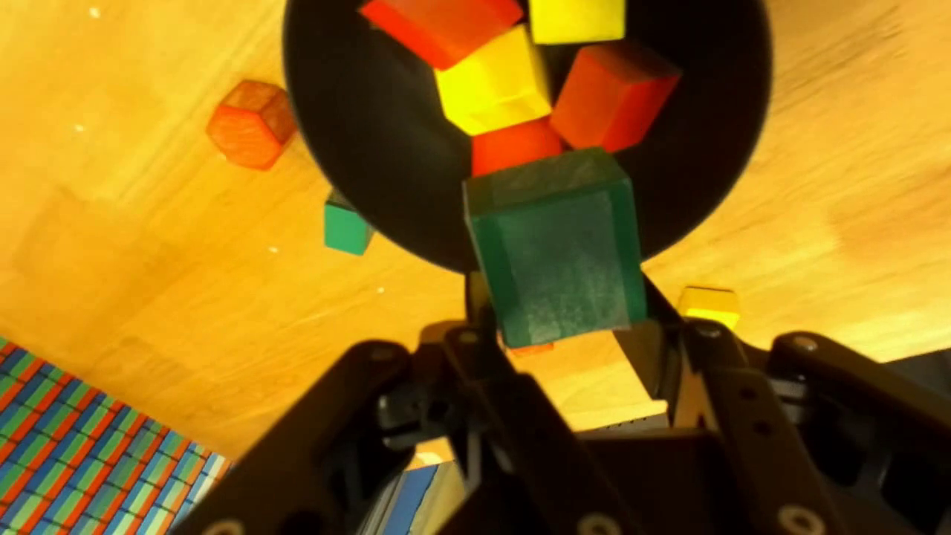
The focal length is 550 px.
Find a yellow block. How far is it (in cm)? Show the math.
Position in the image: (495, 81)
Opposite edges: (440, 96), (541, 68)
Size in the image = √((541 − 440)² + (96 − 68)²) = 105 px
Physical size ≈ 4.2 cm
Distance = focal length × physical size ÷ size in the image = 550 × 4.2 ÷ 105 = 22.0 cm
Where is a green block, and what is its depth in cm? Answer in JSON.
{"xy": [565, 259], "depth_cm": 13.5}
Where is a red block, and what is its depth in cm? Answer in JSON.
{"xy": [613, 96], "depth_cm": 20.6}
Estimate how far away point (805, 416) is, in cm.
12.0
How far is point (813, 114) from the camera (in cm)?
24.2
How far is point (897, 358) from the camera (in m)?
0.332
